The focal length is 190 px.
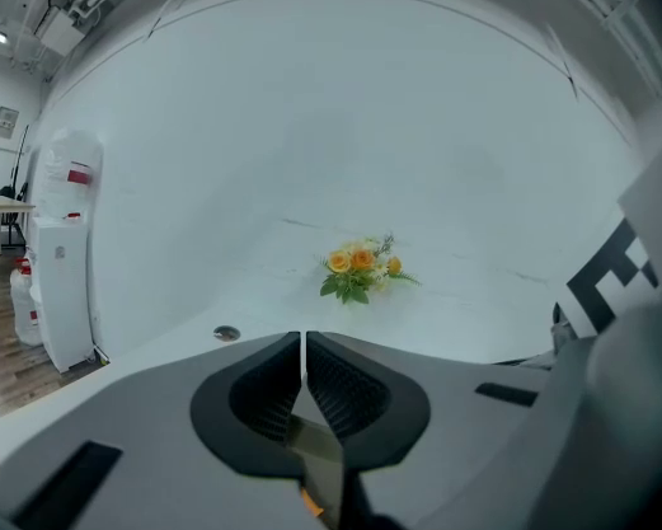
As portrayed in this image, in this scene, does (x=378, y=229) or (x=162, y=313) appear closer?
(x=378, y=229)

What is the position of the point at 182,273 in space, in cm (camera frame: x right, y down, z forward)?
(-47.2, 4.0, 51.0)

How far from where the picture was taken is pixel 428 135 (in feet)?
1.411

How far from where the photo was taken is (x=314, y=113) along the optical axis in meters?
0.428

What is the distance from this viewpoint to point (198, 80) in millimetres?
407

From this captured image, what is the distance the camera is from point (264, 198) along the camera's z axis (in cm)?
46.6

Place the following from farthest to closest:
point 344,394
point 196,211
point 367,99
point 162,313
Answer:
point 162,313 → point 196,211 → point 367,99 → point 344,394

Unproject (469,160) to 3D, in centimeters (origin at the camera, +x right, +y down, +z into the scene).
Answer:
(39.4, -27.3, 43.6)

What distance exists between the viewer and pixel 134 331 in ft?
1.867

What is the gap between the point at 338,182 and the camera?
45.4cm

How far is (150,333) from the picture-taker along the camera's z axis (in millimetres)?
561

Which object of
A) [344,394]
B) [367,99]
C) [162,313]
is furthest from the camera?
[162,313]

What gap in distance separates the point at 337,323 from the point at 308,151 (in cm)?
43.2

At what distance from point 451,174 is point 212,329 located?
2.374 feet

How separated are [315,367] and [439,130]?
615 mm

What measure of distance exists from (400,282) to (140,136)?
1089 mm

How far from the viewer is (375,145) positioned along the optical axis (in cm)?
43.8

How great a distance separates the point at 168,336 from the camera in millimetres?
320

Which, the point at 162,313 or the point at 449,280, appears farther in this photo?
the point at 162,313

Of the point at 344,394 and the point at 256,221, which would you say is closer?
the point at 344,394

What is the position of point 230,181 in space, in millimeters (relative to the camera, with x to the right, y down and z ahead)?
(-280, -235, 461)

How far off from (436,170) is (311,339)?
529mm

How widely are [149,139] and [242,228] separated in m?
0.582
